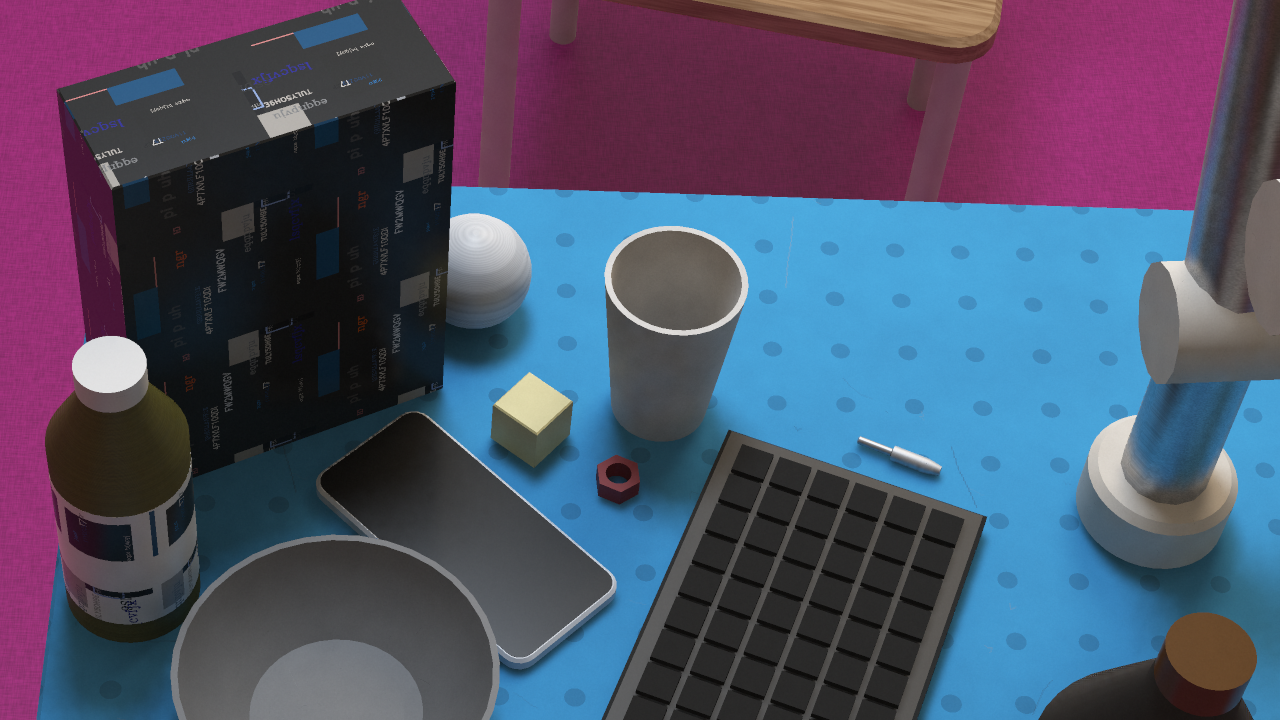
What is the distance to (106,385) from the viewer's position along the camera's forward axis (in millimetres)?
1087

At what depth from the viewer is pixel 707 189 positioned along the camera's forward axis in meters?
2.688

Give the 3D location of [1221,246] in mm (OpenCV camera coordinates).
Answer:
(248, -48, 1142)

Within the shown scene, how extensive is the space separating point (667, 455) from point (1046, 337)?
212 mm

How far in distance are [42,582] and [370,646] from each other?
1.194 m

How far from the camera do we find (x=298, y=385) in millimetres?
1246

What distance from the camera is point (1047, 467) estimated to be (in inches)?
51.44

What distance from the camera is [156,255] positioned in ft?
3.707

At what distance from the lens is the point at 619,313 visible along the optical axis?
1.227m

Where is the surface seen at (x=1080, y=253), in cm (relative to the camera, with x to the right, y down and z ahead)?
(23.0, -5.6, 139.8)

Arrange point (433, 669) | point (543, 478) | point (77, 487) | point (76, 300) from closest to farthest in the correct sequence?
point (77, 487) → point (433, 669) → point (543, 478) → point (76, 300)

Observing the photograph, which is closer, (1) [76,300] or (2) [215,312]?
(2) [215,312]

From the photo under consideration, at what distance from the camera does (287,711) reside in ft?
3.869

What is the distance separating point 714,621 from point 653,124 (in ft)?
5.143

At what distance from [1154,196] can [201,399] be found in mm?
1691

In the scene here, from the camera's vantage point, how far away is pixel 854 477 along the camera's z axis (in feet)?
4.183

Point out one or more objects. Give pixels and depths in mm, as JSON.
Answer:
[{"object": "cup", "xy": [672, 297], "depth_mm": 1288}, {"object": "bottle", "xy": [123, 497], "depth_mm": 1115}]

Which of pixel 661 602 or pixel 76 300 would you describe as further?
pixel 76 300
